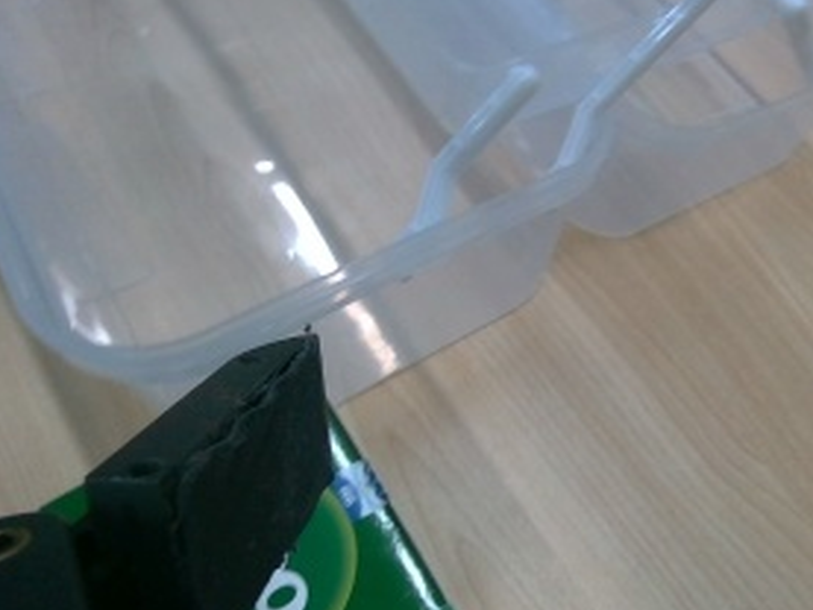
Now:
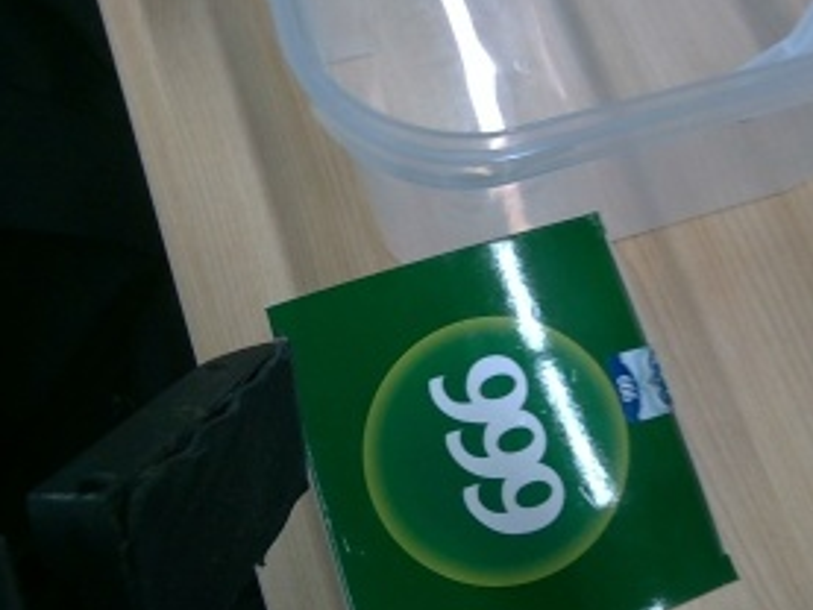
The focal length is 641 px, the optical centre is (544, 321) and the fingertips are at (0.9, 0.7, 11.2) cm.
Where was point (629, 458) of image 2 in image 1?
[357, 549]
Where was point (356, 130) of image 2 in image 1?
[107, 362]
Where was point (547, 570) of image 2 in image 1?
out of view
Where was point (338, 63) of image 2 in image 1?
[122, 291]
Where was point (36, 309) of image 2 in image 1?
out of view
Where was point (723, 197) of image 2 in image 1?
[466, 325]
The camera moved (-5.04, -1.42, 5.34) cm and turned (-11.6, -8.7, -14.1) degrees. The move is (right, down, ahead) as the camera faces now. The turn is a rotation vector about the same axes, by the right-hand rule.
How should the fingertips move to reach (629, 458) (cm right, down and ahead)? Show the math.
Same point in image 1: (357, 549)
Lens distortion: small
Without the rotation = (357, 549) rotated by (11.6, 8.7, 14.1) degrees = (433, 370)
Shift in x = 433 − 629 = -196 px
Pixels from centre = 433 − 544 = -111 px
Depth = (focal length × move right − pixels from centre × move ahead) ÷ shift = (641 × (-5.04) − (-111) × 5.34) ÷ (-196) = (-3230.64 − (-592.74)) ÷ (-196) = -2637.9 ÷ (-196) = 13.5 cm
Right of the camera = (x − centre x) × depth ÷ focal length = (629 − 544) × 13.5 ÷ 641 = 1.8 cm
Down from the camera = (y − centre y) × depth ÷ focal length = (458 − 321) × 13.5 ÷ 641 = 2.9 cm
Offset = (right, down, depth) − fingertips = (1.8, 2.9, 13.5) − (0.9, 0.7, 11.2) = (0.9, 2.2, 2.3) cm
Between the fingers? no
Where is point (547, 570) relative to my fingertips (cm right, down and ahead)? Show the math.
Same point in image 1: out of view, so can't triangulate
Depth by eye ≈ 12.6 cm
Right of the camera = (x − centre x) × depth ÷ focal length = (547 − 544) × 12.6 ÷ 641 = 0.1 cm
Down from the camera = (y − centre y) × depth ÷ focal length = (570 − 321) × 12.6 ÷ 641 = 4.9 cm
Offset = (right, down, depth) − fingertips = (0.1, 4.9, 12.6) − (0.9, 0.7, 11.2) = (-0.8, 4.2, 1.4) cm
Between the fingers? no
